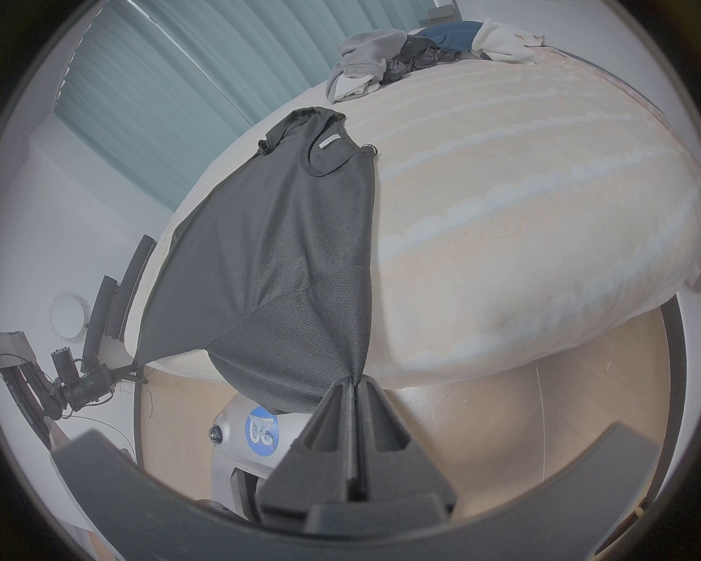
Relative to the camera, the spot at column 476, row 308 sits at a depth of 3.4 in.
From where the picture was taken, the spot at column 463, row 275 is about 3.6 in away.
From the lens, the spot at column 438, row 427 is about 13.7 in away.
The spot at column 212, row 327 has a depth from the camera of 7.1 in.
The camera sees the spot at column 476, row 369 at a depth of 3.6 in.
